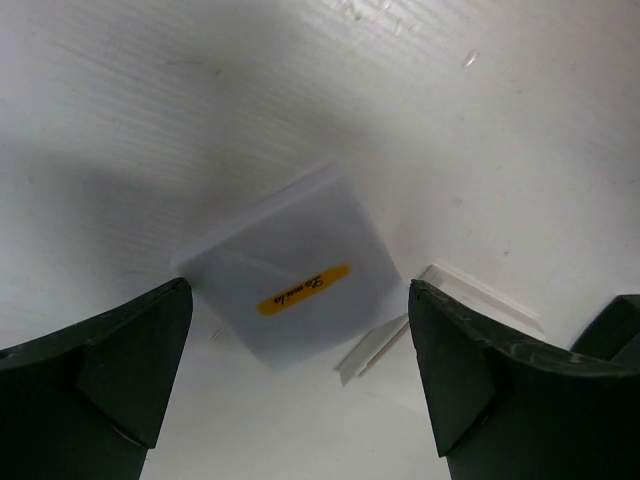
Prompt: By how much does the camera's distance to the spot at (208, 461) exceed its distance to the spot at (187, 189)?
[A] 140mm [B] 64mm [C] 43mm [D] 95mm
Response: [D] 95mm

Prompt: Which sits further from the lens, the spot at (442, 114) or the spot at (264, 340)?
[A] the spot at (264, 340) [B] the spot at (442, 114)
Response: [A] the spot at (264, 340)

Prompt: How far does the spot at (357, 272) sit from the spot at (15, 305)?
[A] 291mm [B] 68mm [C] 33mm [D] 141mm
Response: [D] 141mm

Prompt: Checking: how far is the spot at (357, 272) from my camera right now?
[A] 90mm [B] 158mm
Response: [B] 158mm

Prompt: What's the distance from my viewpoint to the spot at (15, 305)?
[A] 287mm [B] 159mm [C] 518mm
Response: [B] 159mm

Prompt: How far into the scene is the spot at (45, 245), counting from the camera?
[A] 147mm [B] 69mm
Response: [A] 147mm

